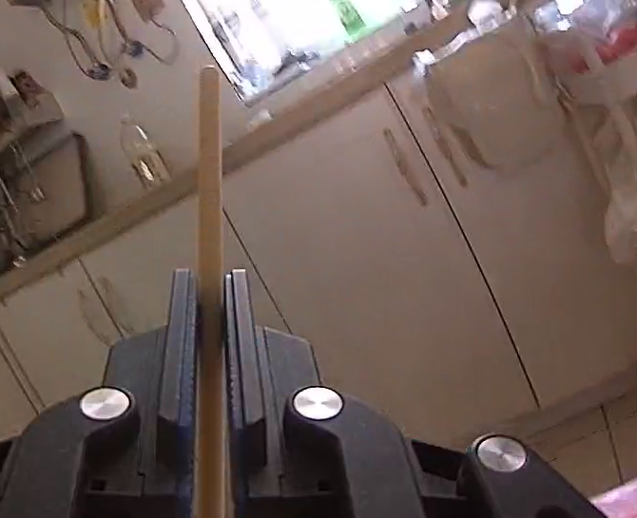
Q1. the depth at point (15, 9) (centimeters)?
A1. 161.0

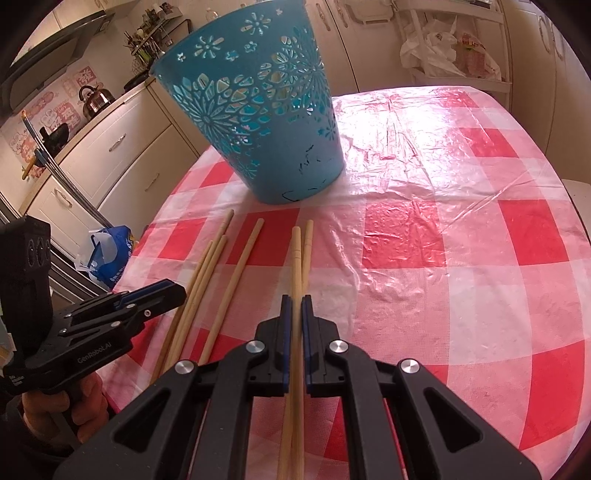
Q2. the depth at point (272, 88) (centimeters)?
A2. 11.5

